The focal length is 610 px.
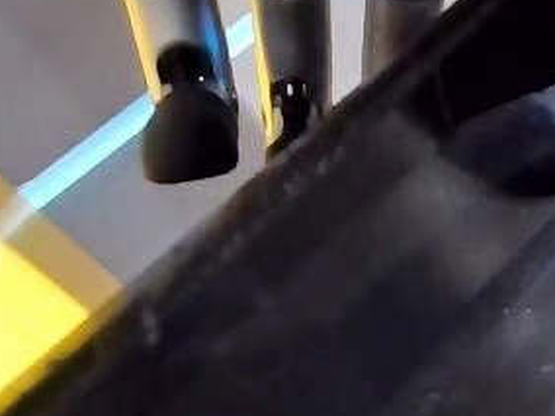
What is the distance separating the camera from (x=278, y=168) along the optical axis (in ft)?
0.32

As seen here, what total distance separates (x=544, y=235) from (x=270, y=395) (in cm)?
5.8

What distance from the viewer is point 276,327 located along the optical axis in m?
0.10

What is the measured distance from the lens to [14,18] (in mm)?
780

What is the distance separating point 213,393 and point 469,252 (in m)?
0.05

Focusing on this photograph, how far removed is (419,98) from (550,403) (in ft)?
0.21

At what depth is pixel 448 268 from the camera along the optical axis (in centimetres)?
10.5

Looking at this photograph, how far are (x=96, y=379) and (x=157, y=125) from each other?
0.05 metres

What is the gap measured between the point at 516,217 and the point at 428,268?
0.065 feet

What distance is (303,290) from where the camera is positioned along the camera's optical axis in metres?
0.10

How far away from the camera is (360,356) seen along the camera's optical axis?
100 mm

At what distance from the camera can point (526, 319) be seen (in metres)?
0.11

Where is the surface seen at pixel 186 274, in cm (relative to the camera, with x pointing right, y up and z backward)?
(-1.3, -1.0, -9.3)

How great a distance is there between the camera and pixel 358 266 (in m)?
0.10

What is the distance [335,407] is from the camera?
0.325 ft

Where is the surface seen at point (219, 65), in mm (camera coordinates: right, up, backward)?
(-10, 25, -115)

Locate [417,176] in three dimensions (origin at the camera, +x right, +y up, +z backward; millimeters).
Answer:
(24, 5, -103)
